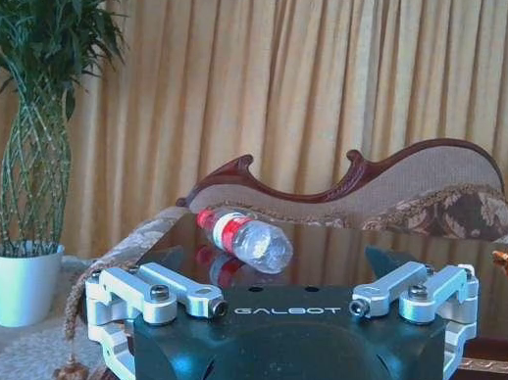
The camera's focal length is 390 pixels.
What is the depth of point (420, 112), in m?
2.566
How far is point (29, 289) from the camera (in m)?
1.814
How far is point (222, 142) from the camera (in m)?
2.550
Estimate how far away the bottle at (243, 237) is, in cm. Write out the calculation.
Physical size ≈ 5.8 cm
Edge pixels: (233, 255), (254, 219)
Apparent size = sqrt((254 - 233)^2 + (255 - 219)^2) = 42 px
Distance = focal length * physical size / apparent size = 390 * 5.8 / 42 = 53.9 cm
